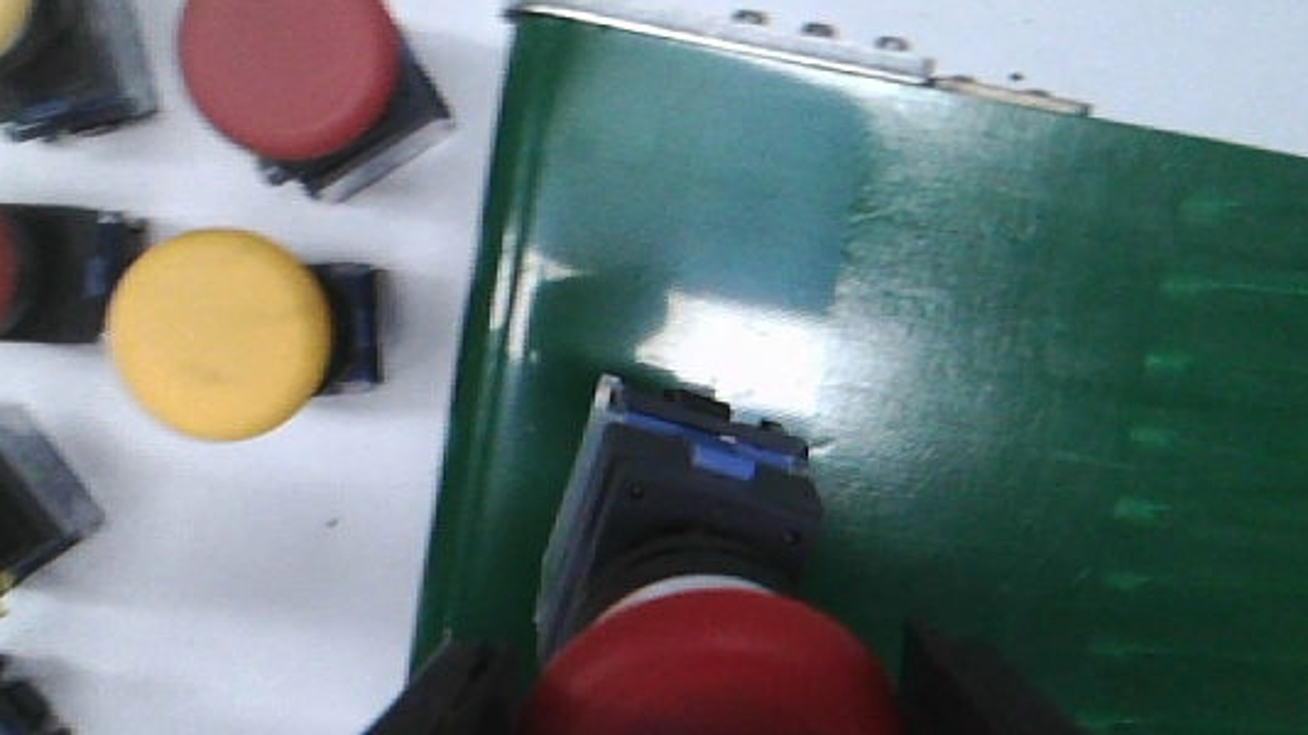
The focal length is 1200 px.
| the yellow button @ (221, 322) breadth (millimeters) | 37 |
